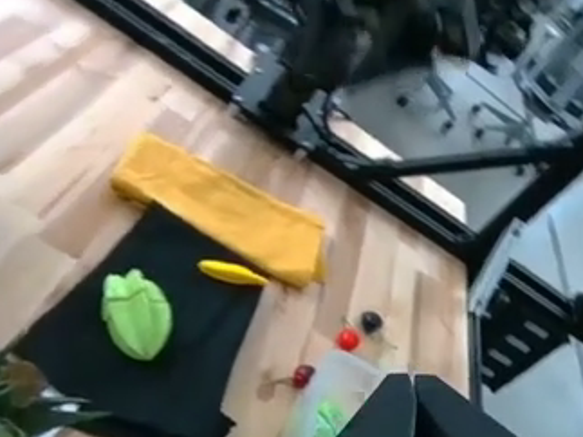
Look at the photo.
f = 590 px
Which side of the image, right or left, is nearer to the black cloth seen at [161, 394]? Left
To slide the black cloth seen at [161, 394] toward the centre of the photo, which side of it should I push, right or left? Left
